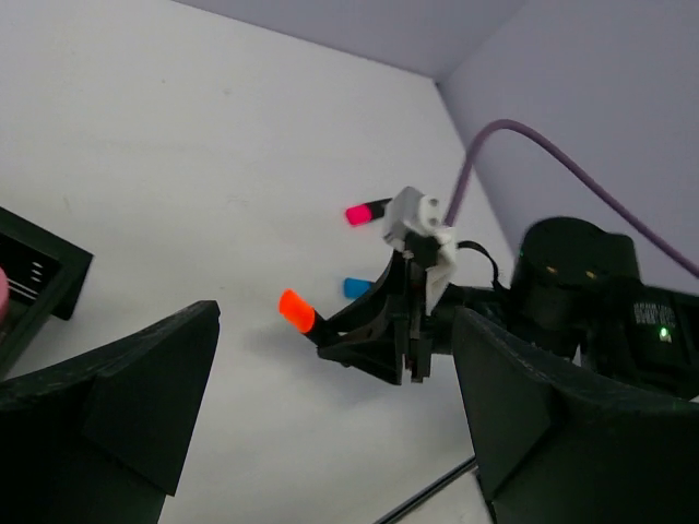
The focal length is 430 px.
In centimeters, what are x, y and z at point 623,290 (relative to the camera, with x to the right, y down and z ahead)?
(17.5, 1.6, 27.1)

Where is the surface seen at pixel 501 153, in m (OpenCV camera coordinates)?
(0.316, -0.233, 0.886)

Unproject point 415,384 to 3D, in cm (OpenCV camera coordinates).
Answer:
(8.6, 15.5, 56.0)

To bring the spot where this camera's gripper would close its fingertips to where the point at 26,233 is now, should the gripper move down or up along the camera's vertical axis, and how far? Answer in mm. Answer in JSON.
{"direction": "up", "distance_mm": 36}

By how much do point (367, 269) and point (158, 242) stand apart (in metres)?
0.270

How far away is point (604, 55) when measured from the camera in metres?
0.727

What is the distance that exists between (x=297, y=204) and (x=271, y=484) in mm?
325

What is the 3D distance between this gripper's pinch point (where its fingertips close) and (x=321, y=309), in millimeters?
369

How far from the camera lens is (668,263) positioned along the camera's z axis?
68.9 centimetres

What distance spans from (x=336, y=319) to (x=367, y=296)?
0.039 metres

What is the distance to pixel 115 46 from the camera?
486mm

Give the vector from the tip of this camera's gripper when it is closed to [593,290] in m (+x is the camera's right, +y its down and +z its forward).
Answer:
(0.154, -0.001, 0.109)

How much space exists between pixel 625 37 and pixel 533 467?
0.857 meters

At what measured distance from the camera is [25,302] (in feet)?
0.920

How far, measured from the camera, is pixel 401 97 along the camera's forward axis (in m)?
0.824

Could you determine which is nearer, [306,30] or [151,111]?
[151,111]

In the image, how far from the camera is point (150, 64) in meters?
0.505

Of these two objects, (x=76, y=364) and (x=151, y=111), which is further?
(x=151, y=111)

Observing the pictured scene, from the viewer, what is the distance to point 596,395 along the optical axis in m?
0.071

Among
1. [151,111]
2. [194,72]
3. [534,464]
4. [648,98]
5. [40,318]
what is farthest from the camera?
[648,98]

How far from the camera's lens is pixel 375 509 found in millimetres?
457

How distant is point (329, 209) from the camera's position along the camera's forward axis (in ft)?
1.932

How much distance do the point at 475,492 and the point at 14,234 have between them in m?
0.561

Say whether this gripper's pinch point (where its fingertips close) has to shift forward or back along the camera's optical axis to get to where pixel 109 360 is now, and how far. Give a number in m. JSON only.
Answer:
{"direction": "back", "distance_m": 0.060}

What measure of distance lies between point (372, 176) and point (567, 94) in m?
0.415

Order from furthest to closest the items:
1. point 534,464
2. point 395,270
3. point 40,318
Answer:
point 395,270 → point 40,318 → point 534,464

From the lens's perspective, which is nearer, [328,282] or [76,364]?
[76,364]
